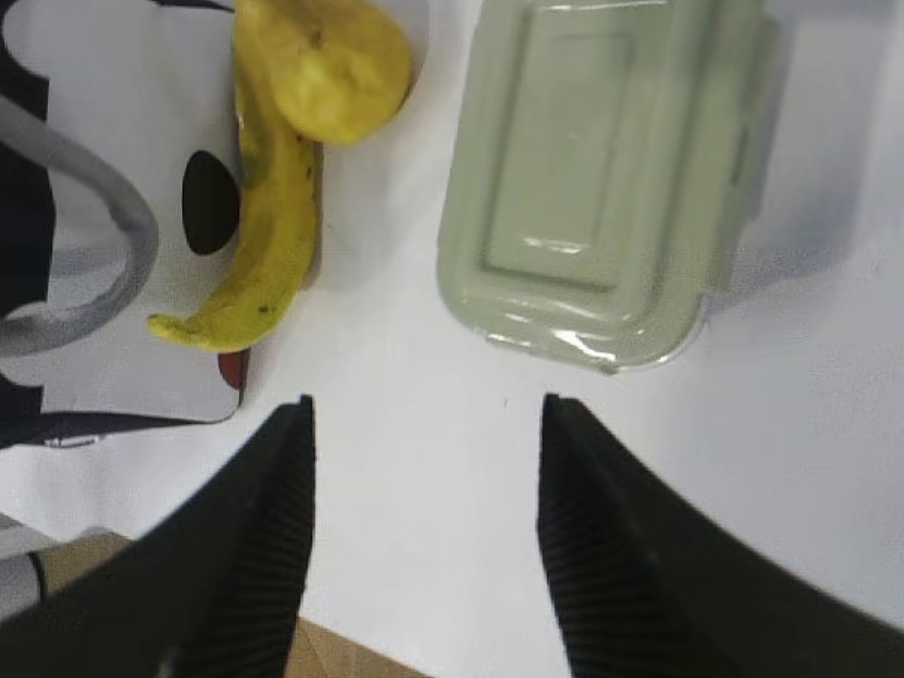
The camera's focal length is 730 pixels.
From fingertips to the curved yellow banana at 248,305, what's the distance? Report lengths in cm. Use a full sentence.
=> Measured from the fingertips, the curved yellow banana at 248,305 is 24.9 cm away.
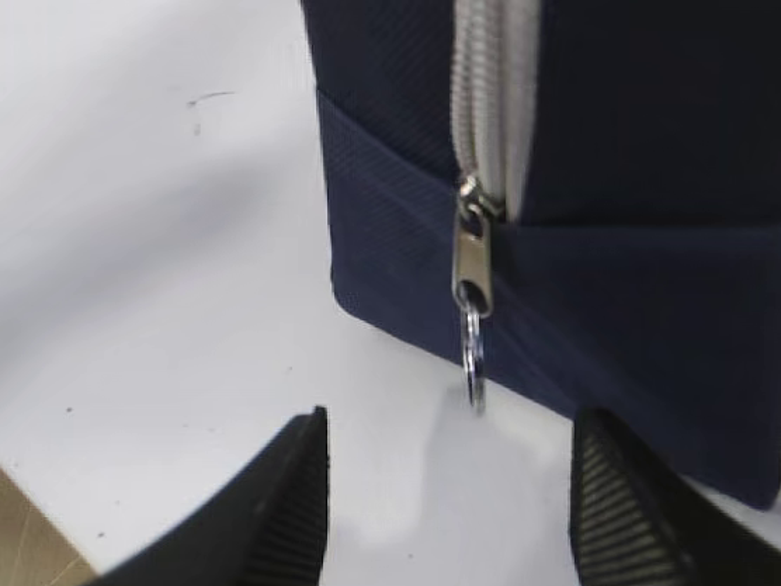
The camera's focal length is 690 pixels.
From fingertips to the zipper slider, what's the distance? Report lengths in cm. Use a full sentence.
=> Measured from the fingertips, the zipper slider is 4.4 cm away.
